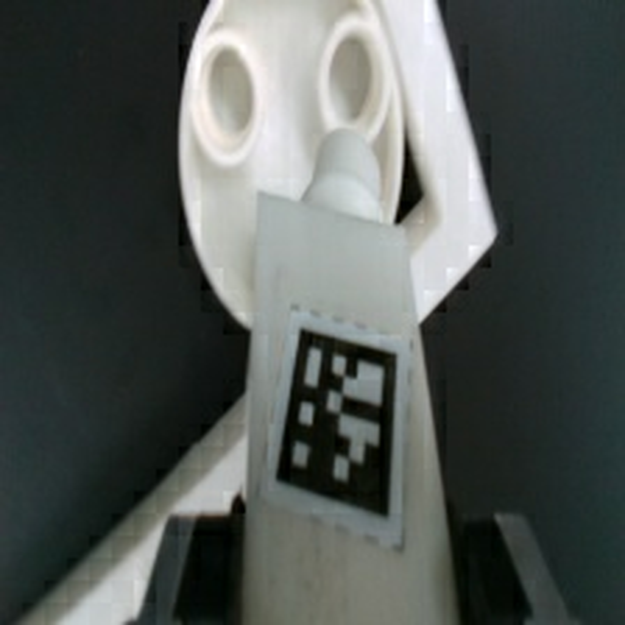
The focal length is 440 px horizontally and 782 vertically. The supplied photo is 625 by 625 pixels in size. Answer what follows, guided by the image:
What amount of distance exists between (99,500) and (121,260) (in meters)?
0.087

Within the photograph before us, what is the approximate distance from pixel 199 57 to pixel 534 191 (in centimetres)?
18.0

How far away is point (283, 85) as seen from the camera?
0.215 metres

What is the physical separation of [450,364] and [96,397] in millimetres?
204

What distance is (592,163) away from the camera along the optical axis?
0.796 feet

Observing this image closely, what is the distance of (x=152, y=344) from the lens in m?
0.246

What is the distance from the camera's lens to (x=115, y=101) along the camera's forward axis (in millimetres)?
219

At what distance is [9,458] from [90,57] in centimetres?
14.1

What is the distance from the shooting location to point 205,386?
25.3 centimetres

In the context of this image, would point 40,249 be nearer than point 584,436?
Yes

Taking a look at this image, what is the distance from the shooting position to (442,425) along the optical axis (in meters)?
0.269

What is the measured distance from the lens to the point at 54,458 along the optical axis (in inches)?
10.07

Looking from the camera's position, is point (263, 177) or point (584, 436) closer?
point (263, 177)

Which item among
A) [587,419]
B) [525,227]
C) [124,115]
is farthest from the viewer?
[587,419]

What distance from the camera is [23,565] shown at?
269mm

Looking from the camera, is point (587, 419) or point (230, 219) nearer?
point (230, 219)

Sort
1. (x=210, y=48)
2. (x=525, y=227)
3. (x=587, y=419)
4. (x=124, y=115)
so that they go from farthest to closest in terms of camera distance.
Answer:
(x=587, y=419) > (x=525, y=227) > (x=124, y=115) > (x=210, y=48)

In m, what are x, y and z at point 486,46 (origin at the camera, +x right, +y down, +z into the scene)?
(0.087, -0.075, 0.226)

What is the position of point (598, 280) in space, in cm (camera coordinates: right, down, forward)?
(16.3, -0.9, 25.7)

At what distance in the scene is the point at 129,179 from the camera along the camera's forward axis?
0.744 ft

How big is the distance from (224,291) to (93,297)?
0.080 metres

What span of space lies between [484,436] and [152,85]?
0.220 metres

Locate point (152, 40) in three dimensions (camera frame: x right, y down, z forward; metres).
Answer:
(-0.080, -0.073, 0.215)
